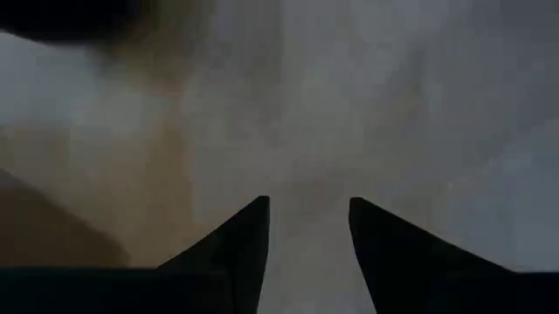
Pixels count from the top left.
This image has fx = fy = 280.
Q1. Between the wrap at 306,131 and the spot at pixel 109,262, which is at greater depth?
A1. spot at pixel 109,262

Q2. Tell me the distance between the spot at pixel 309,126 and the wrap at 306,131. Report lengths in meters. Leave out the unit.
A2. 0.003

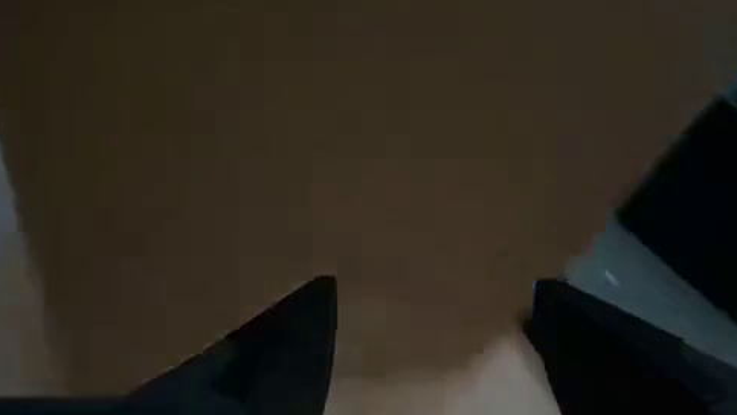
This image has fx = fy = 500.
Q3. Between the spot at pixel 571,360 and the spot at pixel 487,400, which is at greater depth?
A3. spot at pixel 487,400

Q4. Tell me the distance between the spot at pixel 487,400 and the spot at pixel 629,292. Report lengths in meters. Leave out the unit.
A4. 0.257

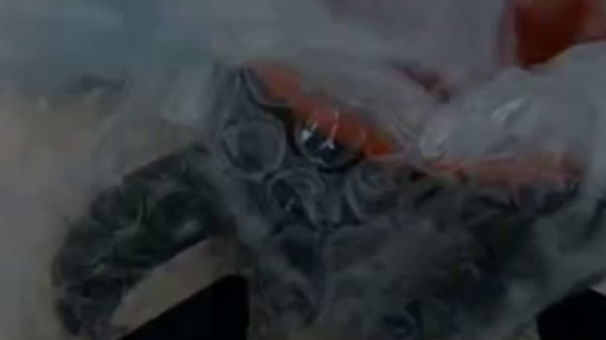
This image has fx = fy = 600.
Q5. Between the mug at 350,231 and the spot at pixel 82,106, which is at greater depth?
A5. spot at pixel 82,106

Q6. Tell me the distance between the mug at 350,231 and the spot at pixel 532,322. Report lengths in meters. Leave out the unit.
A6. 0.039

